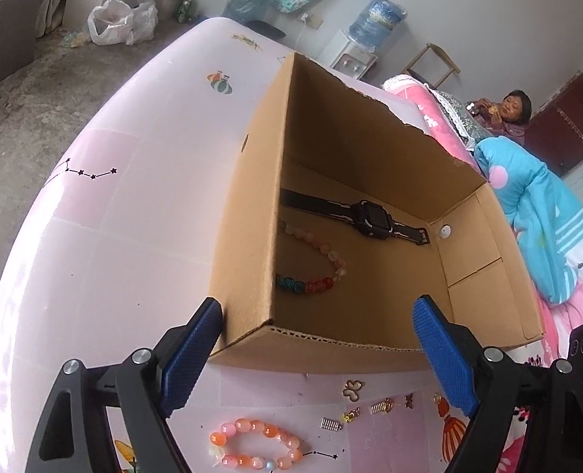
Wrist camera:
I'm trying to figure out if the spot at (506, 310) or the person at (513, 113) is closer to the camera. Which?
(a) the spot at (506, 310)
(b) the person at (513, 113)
(a)
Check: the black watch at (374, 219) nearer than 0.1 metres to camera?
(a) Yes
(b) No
(b)
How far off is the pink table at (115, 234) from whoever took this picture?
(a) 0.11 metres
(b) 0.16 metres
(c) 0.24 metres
(b)
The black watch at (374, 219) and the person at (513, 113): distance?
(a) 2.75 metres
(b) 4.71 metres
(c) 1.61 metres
(c)
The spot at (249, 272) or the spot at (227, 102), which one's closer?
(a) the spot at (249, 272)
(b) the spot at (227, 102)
(a)
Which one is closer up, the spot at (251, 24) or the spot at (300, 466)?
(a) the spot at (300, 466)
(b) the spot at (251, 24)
(a)
